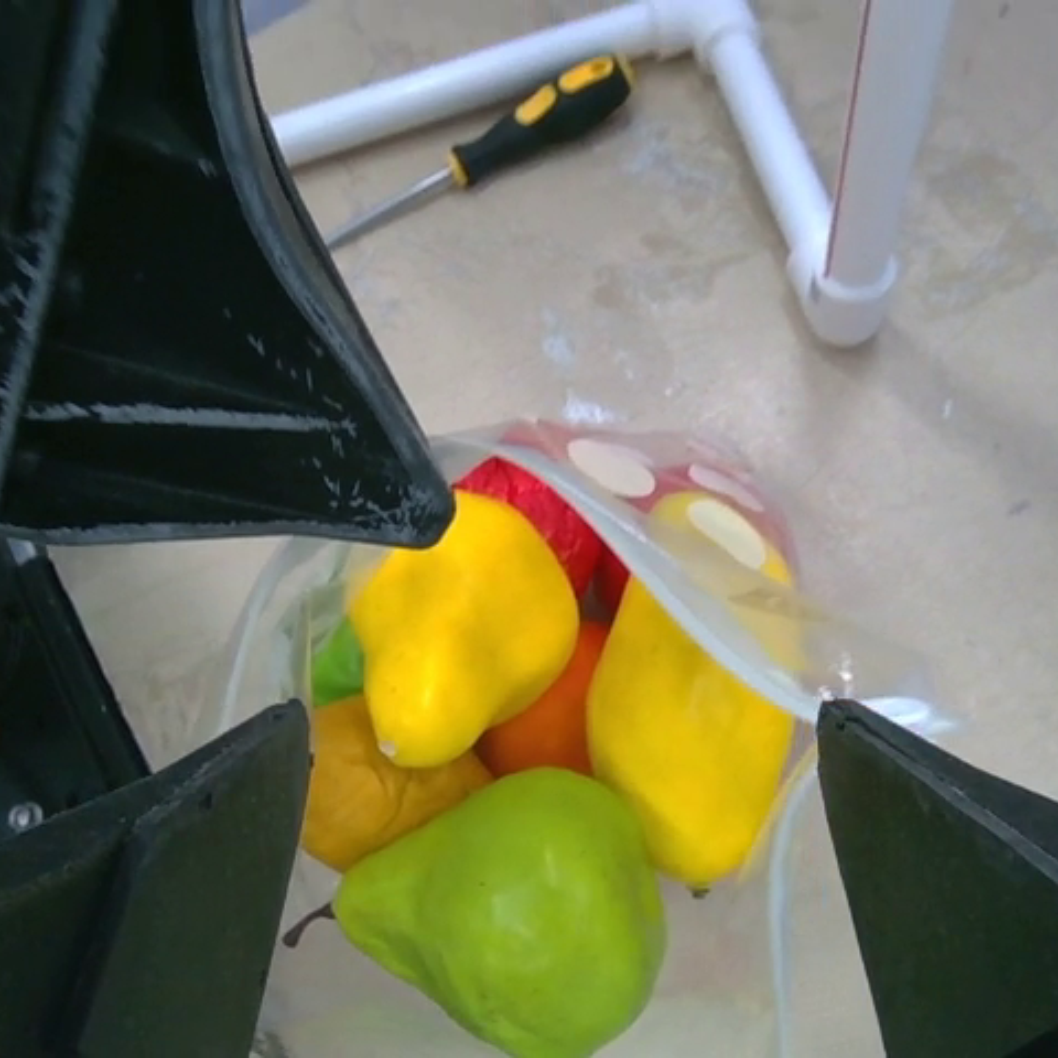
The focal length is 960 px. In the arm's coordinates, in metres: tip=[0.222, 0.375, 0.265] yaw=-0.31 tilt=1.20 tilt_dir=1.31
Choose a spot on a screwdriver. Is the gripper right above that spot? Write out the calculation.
Screwdriver: pixel (519, 137)
Going straight down, the gripper lands at: (632, 808)
Offset right in the image ~ -0.053 m
Offset up in the image ~ 0.337 m
Image right, in the arm's axes = (cos(yaw), sin(yaw)) = (cos(-0.31), sin(-0.31)) = (0.952, -0.305)
Image up, in the arm's axes = (-sin(yaw), cos(yaw)) = (0.305, 0.952)
Move = offset right * image right + offset up * image up = -0.053 * (0.952, -0.305) + 0.337 * (0.305, 0.952) = (0.052, 0.337) m
Goal = tip + move = (0.222, 0.375) + (0.052, 0.337) = (0.274, 0.712) m
Distance to move = sqrt(0.052**2 + 0.337**2) = 0.341 m
Lined up (within 0.02 m)? 0.341 >= 0.02, so no
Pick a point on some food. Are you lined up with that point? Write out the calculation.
Food: pixel (474, 618)
Going straight down, the gripper lands at: (632, 808)
Offset right in the image ~ -0.041 m
Offset up in the image ~ 0.051 m
Image right, in the arm's axes = (cos(yaw), sin(yaw)) = (cos(-0.31), sin(-0.31)) = (0.952, -0.305)
Image up, in the arm's axes = (-sin(yaw), cos(yaw)) = (0.305, 0.952)
Move = offset right * image right + offset up * image up = -0.041 * (0.952, -0.305) + 0.051 * (0.305, 0.952) = (-0.023, 0.061) m
Goal = tip + move = (0.222, 0.375) + (-0.023, 0.061) = (0.199, 0.436) m
Distance to move = sqrt((-0.023)**2 + 0.061**2) = 0.065 m
Lined up (within 0.02 m)? 0.065 >= 0.02, so no
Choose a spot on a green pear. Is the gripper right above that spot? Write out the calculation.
Green pear: pixel (505, 918)
Going straight down, the gripper lands at: (632, 808)
Offset right in the image ~ -0.029 m
Offset up in the image ~ -0.029 m
Image right, in the arm's axes = (cos(yaw), sin(yaw)) = (cos(-0.31), sin(-0.31)) = (0.952, -0.305)
Image up, in the arm's axes = (-sin(yaw), cos(yaw)) = (0.305, 0.952)
Move = offset right * image right + offset up * image up = -0.029 * (0.952, -0.305) + (-0.029) * (0.305, 0.952) = (-0.036, -0.019) m
Goal = tip + move = (0.222, 0.375) + (-0.036, -0.019) = (0.186, 0.356) m
Distance to move = sqrt((-0.036)**2 + (-0.019)**2) = 0.041 m
Lined up (within 0.02 m)? 0.041 >= 0.02, so no
